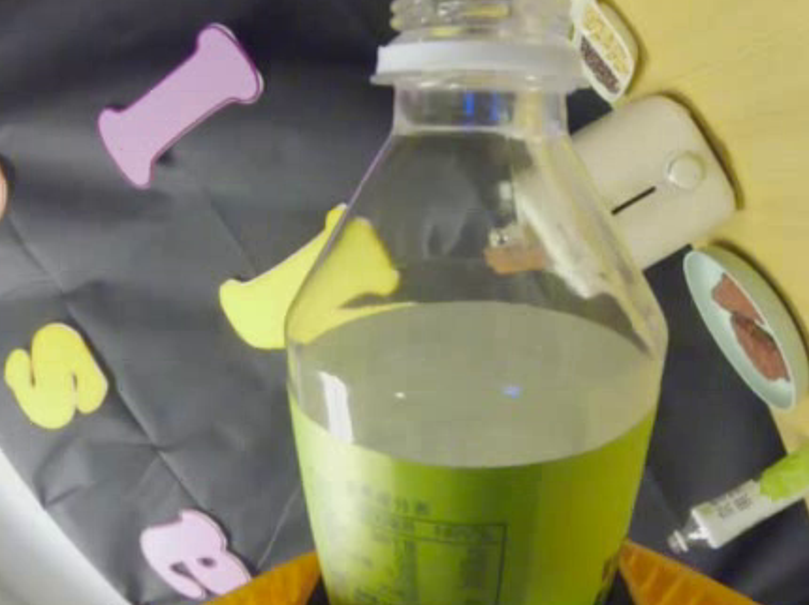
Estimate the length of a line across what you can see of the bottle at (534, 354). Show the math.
Physical size ≈ 5.2 cm
Edges: (290, 400), (667, 330)
Size in the image = √((667 − 290)² + (400 − 330)²) = 383 px
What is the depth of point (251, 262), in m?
0.825
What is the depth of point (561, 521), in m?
0.076
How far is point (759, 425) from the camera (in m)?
0.738
